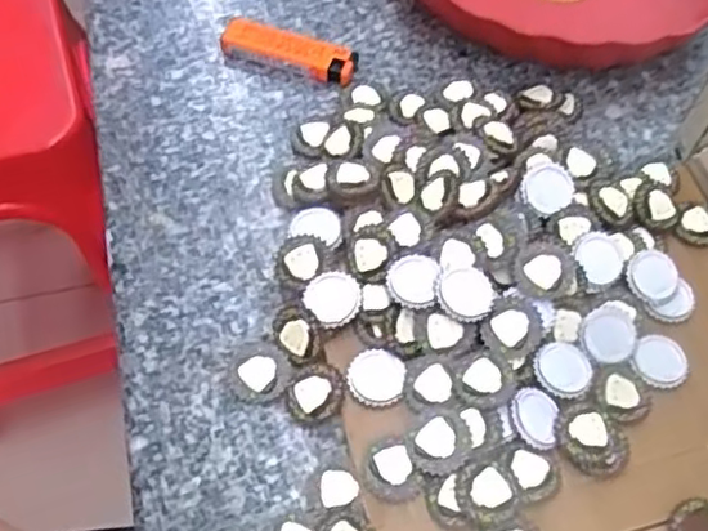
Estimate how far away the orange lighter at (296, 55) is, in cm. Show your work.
Opposite edges: (221, 32), (355, 71)
Actual span ≈ 8.3 cm
Span in pixels = √((355 - 221)² + (71 - 32)²) = 140 px
Focal length ≈ 800 px
Depth = focal length · actual span / span in pixels = 800 · 8.3 / 140 = 47.4 cm
